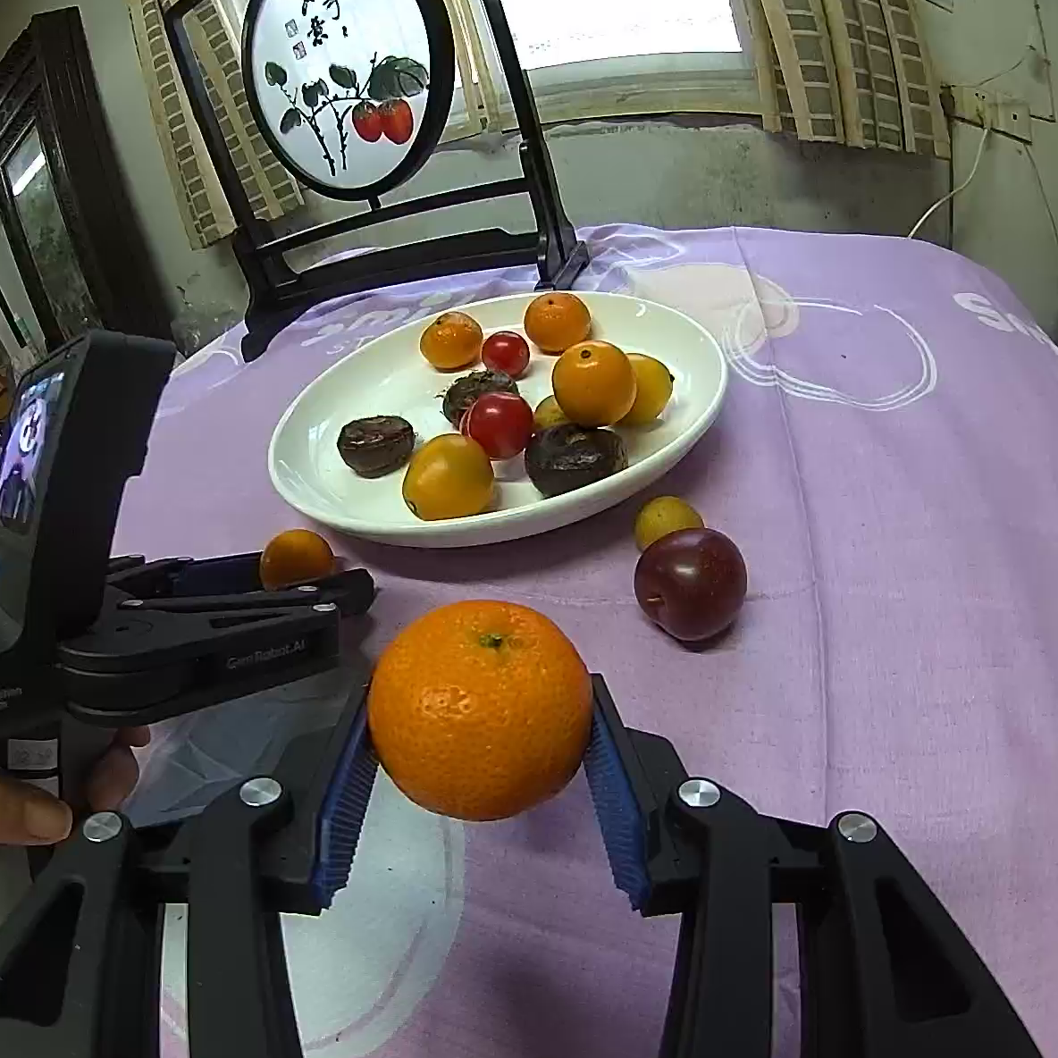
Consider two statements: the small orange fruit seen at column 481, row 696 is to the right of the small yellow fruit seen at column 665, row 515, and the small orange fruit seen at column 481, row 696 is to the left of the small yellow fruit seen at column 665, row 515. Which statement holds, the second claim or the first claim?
the second claim

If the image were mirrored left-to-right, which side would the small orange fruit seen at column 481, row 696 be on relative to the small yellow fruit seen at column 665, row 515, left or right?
right

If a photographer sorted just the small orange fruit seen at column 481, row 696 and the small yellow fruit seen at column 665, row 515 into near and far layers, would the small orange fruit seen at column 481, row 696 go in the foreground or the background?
the foreground

